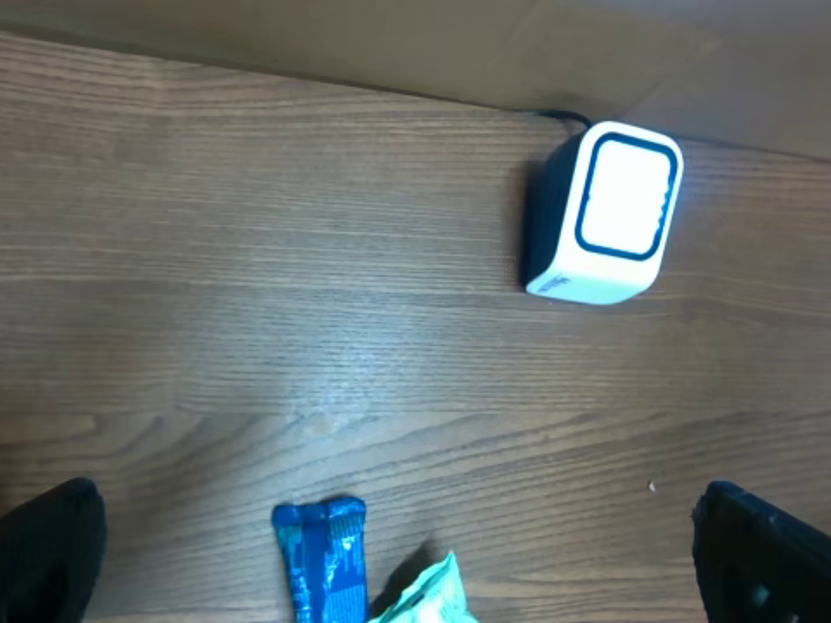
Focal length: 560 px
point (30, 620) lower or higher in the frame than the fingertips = lower
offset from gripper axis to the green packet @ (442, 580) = 3 cm right, then 25 cm down
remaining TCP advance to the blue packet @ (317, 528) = 20 cm
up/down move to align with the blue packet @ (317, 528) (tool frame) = 22 cm down
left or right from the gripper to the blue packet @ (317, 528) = left
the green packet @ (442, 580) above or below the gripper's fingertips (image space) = below
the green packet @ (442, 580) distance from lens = 37 cm
